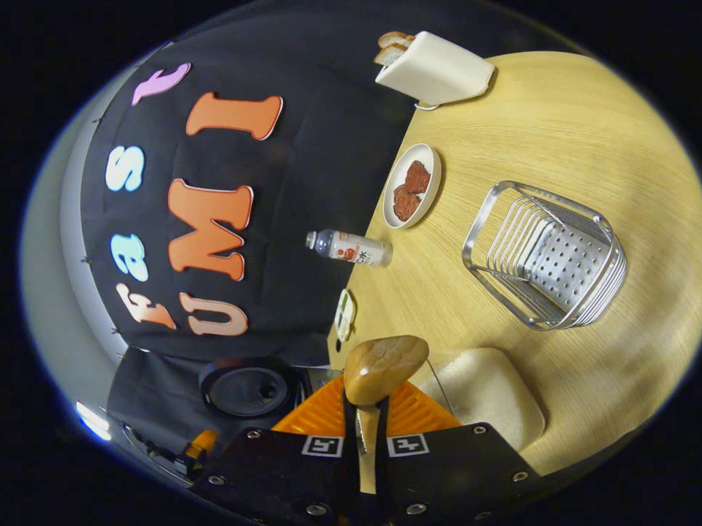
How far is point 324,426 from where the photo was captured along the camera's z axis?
7.5 centimetres

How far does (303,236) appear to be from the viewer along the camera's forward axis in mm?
752

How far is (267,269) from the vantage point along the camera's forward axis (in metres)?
0.793

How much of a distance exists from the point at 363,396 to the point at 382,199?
0.656m

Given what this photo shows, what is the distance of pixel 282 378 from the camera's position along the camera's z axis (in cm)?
46.4

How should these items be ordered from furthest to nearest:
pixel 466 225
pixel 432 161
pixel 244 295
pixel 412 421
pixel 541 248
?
pixel 244 295 > pixel 432 161 > pixel 466 225 > pixel 541 248 > pixel 412 421

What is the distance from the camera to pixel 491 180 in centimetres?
25.2

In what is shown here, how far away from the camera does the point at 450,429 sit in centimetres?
6.1

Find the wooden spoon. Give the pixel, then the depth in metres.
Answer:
(382, 368), 0.089 metres

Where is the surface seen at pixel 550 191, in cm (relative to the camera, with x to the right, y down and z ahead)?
(19.7, -8.4, 16.1)

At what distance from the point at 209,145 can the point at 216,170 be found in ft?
0.318

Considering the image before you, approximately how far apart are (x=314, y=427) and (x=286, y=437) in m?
0.017

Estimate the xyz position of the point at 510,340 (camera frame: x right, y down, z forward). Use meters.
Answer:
(0.162, 0.090, 0.189)

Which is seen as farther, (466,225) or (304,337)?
(304,337)

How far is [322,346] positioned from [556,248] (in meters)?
1.109

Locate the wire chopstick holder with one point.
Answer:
(548, 256)

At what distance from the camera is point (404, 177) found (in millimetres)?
495

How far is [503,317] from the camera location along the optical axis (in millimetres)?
207

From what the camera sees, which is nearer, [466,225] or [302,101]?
[466,225]
